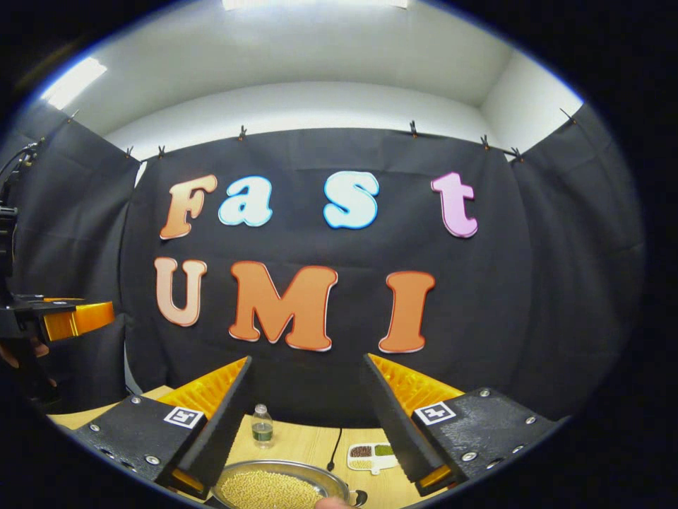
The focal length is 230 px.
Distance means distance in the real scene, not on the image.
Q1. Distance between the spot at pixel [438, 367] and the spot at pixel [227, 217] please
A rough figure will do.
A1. 0.88 m.

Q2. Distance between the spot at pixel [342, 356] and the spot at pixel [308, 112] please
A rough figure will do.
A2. 1.35 m.

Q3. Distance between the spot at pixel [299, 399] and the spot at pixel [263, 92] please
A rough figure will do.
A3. 1.91 m.

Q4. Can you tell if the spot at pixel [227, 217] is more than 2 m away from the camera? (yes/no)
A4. No.

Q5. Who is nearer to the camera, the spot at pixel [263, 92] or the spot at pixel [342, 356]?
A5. The spot at pixel [342, 356].

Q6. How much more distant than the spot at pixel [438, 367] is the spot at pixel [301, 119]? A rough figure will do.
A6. 0.44 m.

